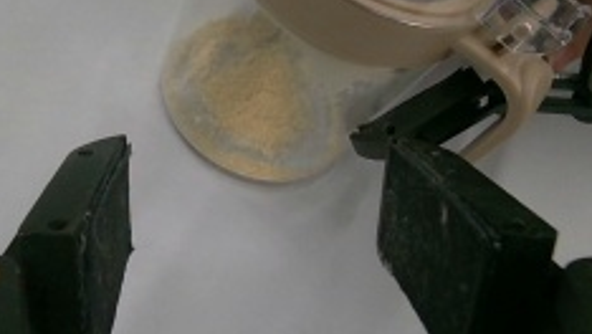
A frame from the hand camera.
* **estimated depth of the tan handle:** 15 cm
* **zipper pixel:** Not found
